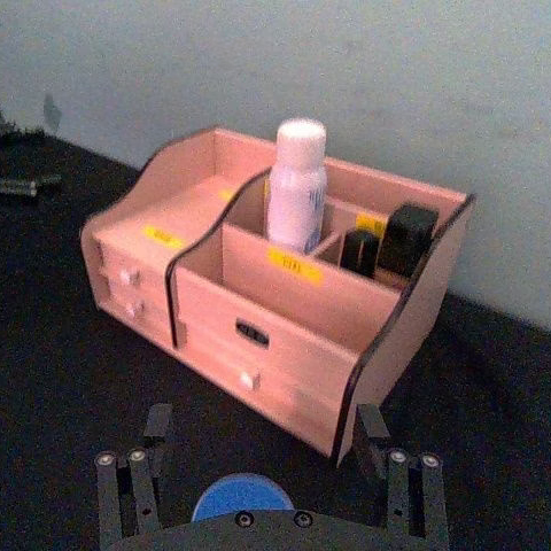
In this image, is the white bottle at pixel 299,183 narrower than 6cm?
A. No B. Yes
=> B
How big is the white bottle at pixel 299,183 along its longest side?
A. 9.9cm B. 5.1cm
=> A
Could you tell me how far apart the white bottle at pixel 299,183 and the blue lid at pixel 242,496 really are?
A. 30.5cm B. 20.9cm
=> B
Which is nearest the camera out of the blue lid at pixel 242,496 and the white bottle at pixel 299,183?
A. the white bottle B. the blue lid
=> B
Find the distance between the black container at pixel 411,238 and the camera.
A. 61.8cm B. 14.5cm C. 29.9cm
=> C
